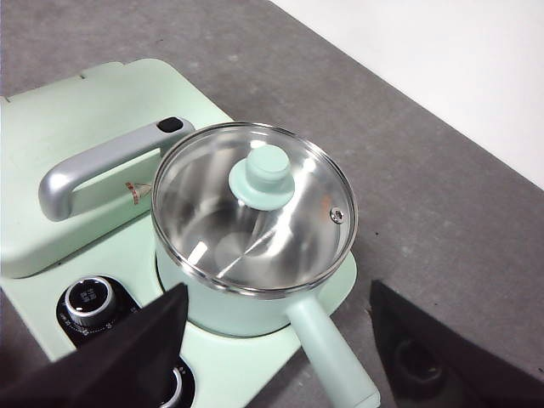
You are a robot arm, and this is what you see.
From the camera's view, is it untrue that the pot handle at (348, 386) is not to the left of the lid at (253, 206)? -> No
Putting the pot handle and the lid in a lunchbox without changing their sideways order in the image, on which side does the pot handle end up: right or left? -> Right
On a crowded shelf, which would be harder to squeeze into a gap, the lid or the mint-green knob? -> The lid
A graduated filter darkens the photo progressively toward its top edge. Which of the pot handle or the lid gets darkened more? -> The lid
